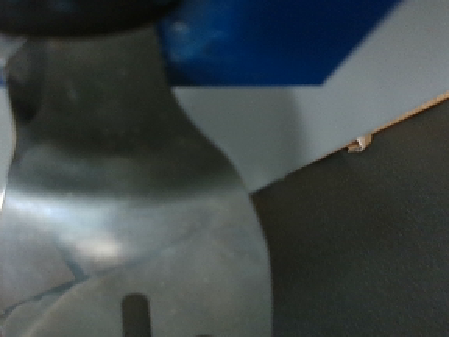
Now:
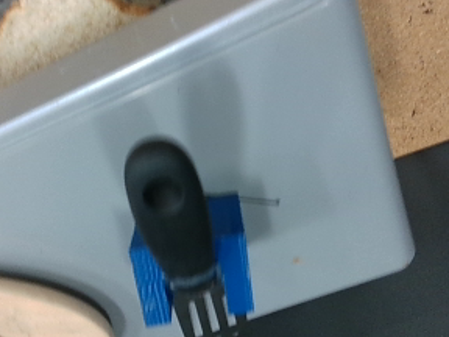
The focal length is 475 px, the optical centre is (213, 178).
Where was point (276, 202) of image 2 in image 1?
out of view
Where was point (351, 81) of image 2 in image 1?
out of view
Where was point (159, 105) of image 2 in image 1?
out of view
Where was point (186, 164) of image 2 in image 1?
out of view
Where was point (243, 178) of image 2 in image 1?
out of view
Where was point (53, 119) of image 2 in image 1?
out of view
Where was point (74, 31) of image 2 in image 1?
out of view
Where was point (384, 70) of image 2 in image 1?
out of view
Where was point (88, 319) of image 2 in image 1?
out of view
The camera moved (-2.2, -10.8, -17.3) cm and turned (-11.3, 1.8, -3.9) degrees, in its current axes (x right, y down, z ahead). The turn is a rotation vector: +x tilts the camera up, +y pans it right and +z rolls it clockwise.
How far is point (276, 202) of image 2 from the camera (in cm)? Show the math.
Same point in image 1: out of view, so can't triangulate
Estimated depth ≈ 24.3 cm
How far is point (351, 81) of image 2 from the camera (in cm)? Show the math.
Same point in image 1: out of view, so can't triangulate
Estimated depth ≈ 20.2 cm
